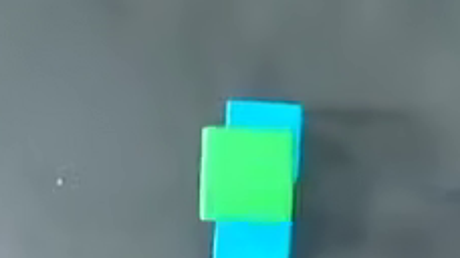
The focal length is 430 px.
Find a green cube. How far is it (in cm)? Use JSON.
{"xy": [245, 174], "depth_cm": 13.7}
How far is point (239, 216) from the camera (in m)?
0.136
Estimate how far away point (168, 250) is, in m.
0.197
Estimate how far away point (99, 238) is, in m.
0.203
